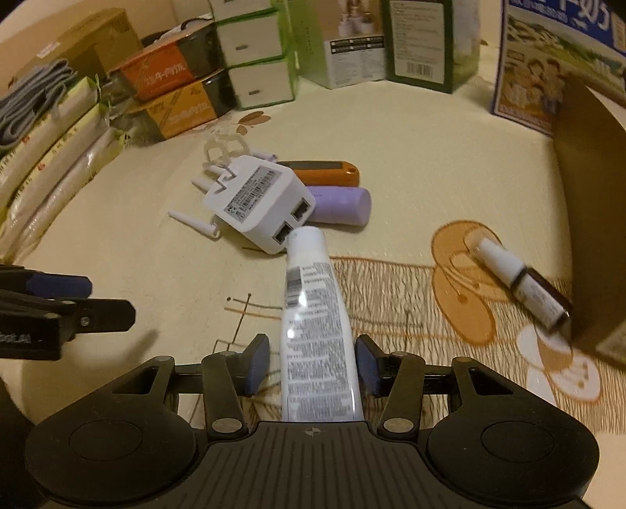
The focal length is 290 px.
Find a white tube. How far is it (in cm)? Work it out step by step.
Pixel: (315, 333)
Edge pixels: (281, 325), (350, 323)
Size in the image = sqrt((350 - 281)^2 + (325 - 323)^2) = 69 px
Physical size ≈ 3.1 cm
Distance from the camera = focal length * physical size / size in the image = 290 * 3.1 / 69 = 13.0 cm
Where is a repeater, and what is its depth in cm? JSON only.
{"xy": [258, 202], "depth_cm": 19.6}
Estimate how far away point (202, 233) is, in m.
0.250
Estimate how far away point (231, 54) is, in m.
0.351
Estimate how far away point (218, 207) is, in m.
0.218
